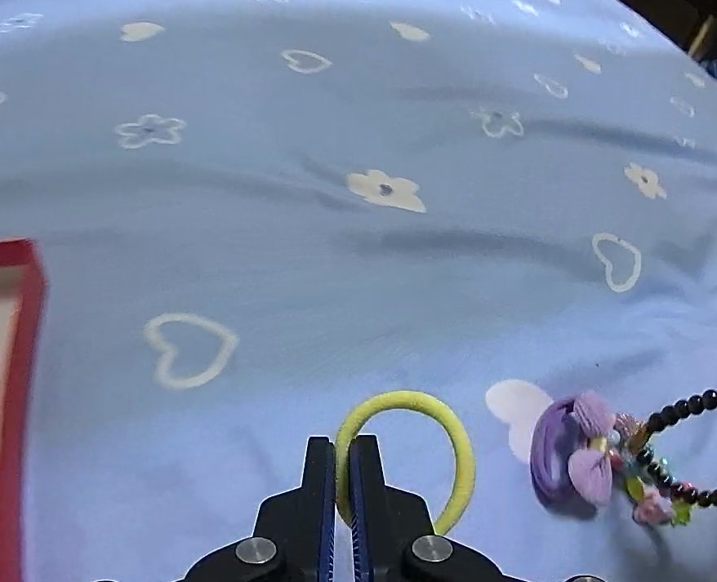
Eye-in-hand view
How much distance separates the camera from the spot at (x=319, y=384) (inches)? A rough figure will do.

7 in

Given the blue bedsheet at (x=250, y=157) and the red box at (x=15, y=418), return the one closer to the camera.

the red box

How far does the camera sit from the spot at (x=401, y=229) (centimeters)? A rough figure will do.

25 cm

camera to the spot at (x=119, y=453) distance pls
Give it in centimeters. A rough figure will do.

15 cm

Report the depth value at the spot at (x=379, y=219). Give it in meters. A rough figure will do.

0.25 m

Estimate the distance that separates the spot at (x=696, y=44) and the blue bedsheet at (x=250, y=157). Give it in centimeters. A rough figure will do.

187 cm

